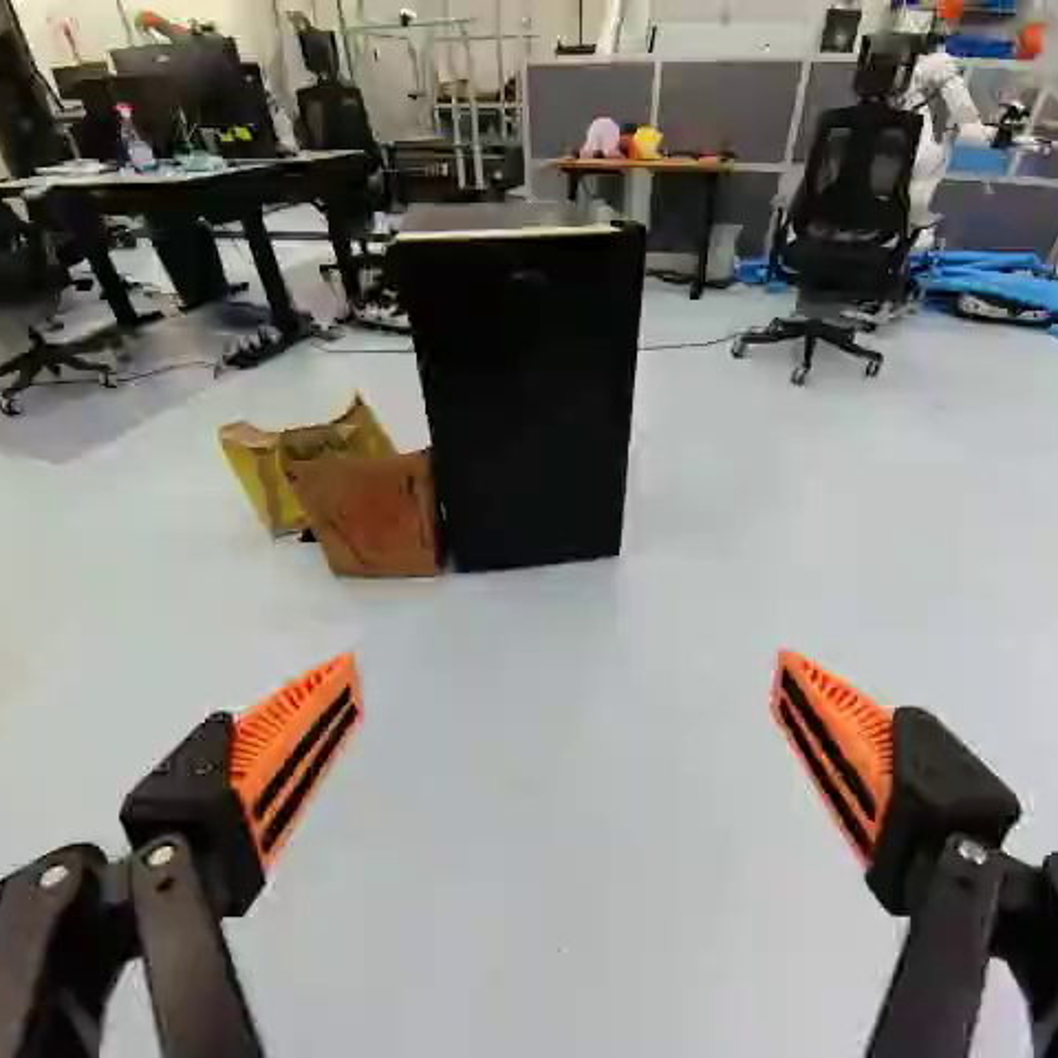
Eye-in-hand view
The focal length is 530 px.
The longest measurement of the fridge is around 755 mm.
The width of the fridge is 438 mm.
As far as I can tell, the fridge is 1113 mm from the camera.
